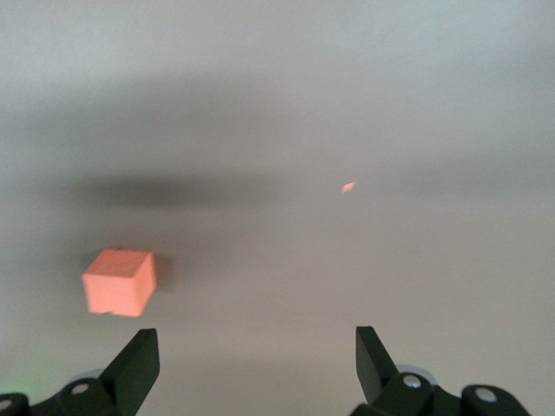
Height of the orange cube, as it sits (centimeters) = 6.1
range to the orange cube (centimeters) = 40.7
